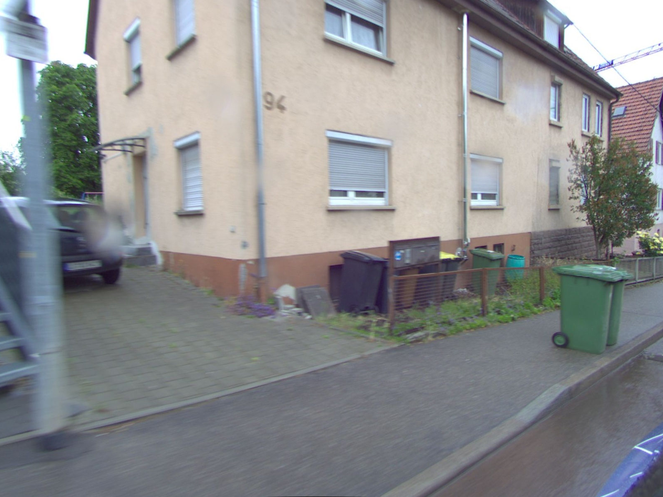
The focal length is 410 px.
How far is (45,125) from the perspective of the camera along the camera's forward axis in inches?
95.2

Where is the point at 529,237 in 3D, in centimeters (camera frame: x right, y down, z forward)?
(617, -34, 1306)

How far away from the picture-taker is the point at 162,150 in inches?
327

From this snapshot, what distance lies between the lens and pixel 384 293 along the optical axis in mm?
7472

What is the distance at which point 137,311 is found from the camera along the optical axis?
225 inches

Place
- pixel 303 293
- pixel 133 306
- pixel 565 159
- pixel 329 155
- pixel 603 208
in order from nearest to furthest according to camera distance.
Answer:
pixel 133 306
pixel 303 293
pixel 329 155
pixel 603 208
pixel 565 159

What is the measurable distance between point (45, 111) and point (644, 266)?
54.2 ft

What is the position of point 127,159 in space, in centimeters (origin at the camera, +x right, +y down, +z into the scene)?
(-508, -214, 1004)

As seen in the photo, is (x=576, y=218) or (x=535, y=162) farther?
(x=576, y=218)

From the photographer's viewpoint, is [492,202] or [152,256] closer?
[152,256]

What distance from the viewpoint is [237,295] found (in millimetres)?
6360

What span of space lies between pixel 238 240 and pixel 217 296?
41.7 inches

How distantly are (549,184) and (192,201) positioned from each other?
461 inches

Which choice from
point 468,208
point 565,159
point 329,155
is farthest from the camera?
point 565,159

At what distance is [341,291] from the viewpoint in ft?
24.1

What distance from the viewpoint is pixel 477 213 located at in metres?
10.9

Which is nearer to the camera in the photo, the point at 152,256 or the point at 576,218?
the point at 152,256

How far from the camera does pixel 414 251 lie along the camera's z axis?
5.98m

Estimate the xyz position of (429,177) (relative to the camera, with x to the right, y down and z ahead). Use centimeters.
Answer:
(220, -155, 933)

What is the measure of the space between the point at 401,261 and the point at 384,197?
3.03 m

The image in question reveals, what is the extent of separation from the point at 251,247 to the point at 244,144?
1478 millimetres

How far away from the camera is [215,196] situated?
6.73m

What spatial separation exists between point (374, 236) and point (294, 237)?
1.99 m
